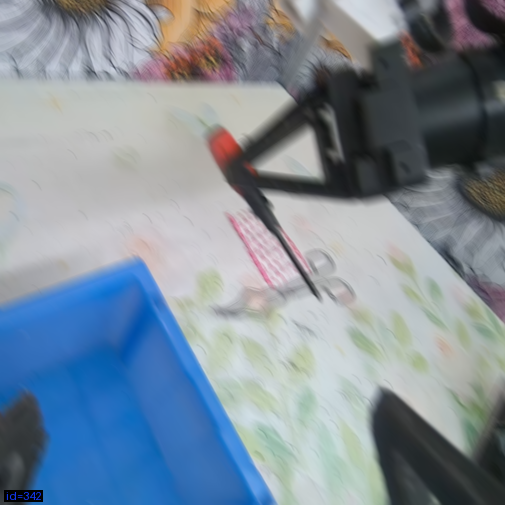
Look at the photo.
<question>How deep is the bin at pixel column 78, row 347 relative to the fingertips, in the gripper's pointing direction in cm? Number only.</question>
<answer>15.4</answer>
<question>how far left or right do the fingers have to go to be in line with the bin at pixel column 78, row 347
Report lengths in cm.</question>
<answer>left: 11.0</answer>
